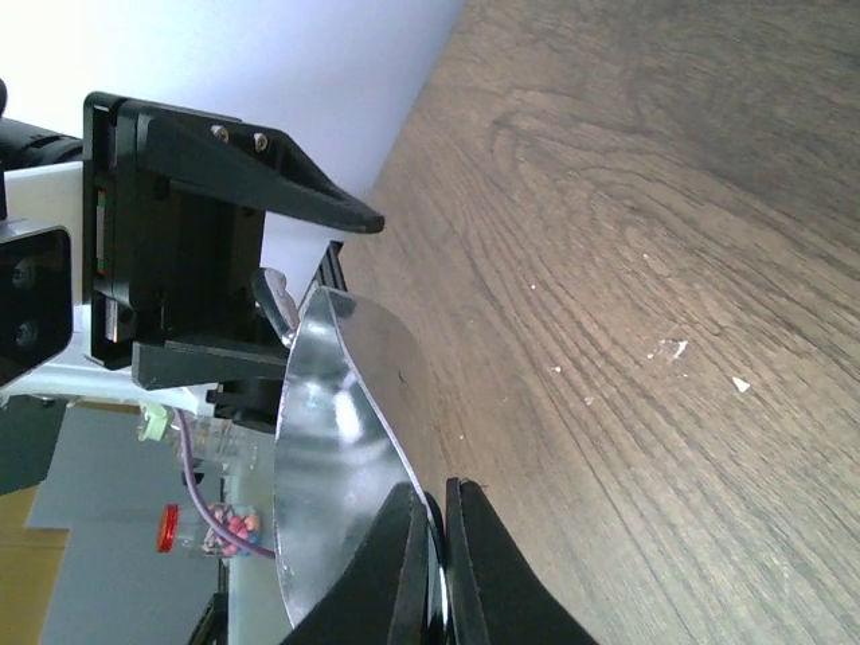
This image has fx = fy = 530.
(1) sideways offset the silvery metal scoop vs gripper
Give it in millimetres.
Solution: Should be 25 millimeters to the left.
(2) How far in the gripper's pointing direction does the silvery metal scoop lie beyond the fingertips (millimetres)?
Solution: Roughly 62 millimeters.
